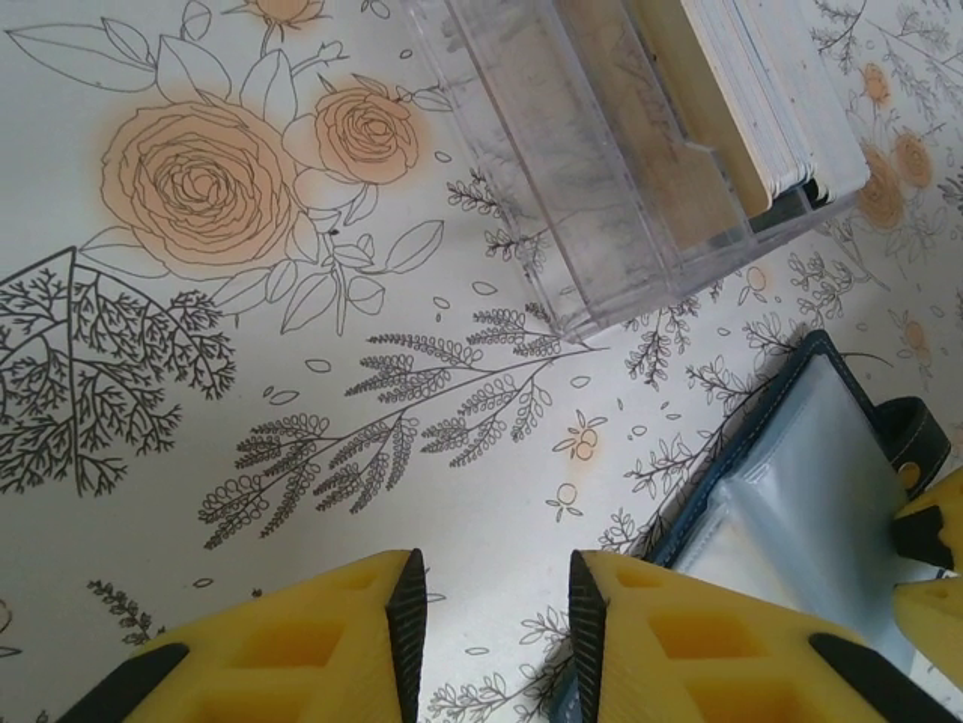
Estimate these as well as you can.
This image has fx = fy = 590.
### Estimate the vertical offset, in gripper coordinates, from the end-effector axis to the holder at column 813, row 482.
42 mm down

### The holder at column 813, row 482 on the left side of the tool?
No

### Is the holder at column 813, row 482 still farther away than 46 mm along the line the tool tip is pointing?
Yes

